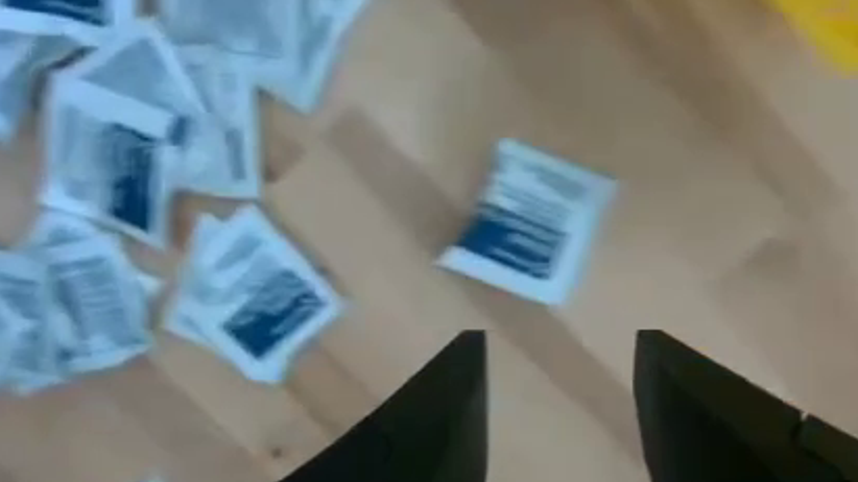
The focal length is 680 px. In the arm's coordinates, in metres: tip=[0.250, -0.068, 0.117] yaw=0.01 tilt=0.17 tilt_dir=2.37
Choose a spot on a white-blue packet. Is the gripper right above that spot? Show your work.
White-blue packet: at (522, 247)
Spot straight below the gripper: (587, 214)
Error right in the picture ≈ -0.022 m
Error up in the picture ≈ -0.012 m
Picture right, in the arm's axes = (cos(yaw), sin(yaw)) = (cos(0.01), sin(0.01)) = (1.000, 0.010)
Picture up, in the arm's axes = (-sin(yaw), cos(yaw)) = (-0.010, 1.000)
Move = error right × picture right + error up × picture up = -0.022 × (1.000, 0.010) + (-0.012) × (-0.010, 1.000) = (-0.022, -0.012) m
Target = tip + move = (0.250, -0.068) + (-0.022, -0.012) = (0.228, -0.080) m
Distance to move = √((-0.022)² + (-0.012)²) = 0.025 m
Lined up (within 0.02 m)? 0.025 ≥ 0.02, so no
